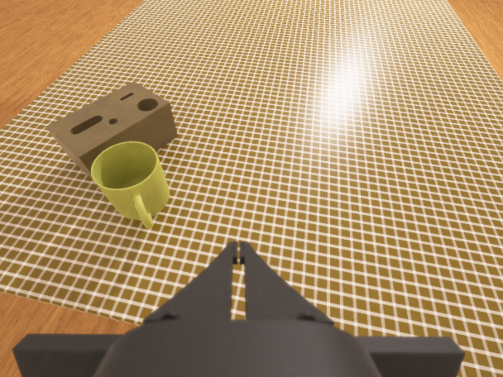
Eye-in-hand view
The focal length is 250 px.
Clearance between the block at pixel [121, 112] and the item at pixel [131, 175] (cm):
1.9
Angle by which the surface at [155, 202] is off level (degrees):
89
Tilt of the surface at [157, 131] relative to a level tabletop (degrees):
90
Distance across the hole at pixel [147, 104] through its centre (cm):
3.4
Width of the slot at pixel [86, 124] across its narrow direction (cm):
1.9
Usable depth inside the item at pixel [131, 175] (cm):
7.5
